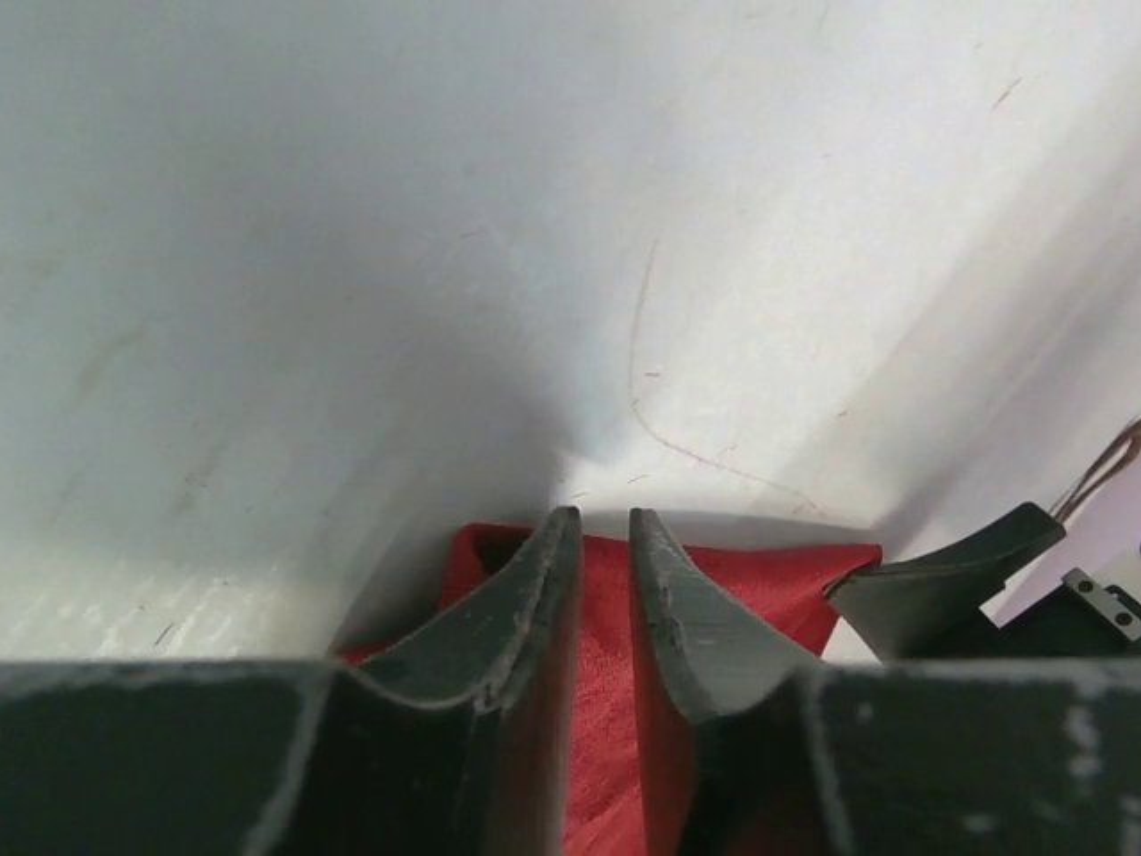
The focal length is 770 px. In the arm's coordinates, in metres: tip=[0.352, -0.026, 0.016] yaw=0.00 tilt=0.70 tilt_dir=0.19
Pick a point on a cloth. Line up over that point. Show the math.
Cloth: pixel (774, 580)
Going straight down, the gripper lands at: (569, 499)
Error right in the picture ≈ 0.074 m
Error up in the picture ≈ -0.086 m
Picture right, in the arm's axes = (cos(yaw), sin(yaw)) = (cos(0.00), sin(0.00)) = (1.000, 0.000)
Picture up, in the arm's axes = (-sin(yaw), cos(yaw)) = (0.000, 1.000)
Move = error right * picture right + error up * picture up = 0.074 * (1.000, 0.000) + (-0.086) * (0.000, 1.000) = (0.074, -0.086) m
Goal = tip + move = (0.352, -0.026) + (0.074, -0.086) = (0.426, -0.112) m
Length of the move = sqrt(0.074^2 + (-0.086)^2) = 0.113 m
Lined up to begin with (within 0.02 m)? 0.113 >= 0.02, so no
